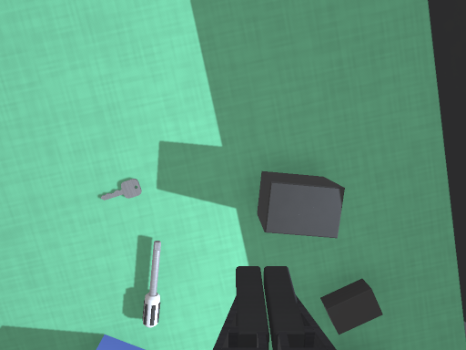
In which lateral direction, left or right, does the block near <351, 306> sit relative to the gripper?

right

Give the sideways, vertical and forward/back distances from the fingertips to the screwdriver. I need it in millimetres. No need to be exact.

left 108 / down 208 / forward 247

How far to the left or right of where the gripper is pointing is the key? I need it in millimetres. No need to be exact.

left 139

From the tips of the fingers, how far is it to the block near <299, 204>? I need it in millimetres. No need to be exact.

237

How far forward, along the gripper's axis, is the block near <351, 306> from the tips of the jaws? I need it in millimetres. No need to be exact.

241

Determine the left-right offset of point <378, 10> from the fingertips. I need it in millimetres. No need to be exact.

right 159

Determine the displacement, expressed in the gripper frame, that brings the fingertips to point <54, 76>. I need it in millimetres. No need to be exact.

left 215 / up 51 / forward 305

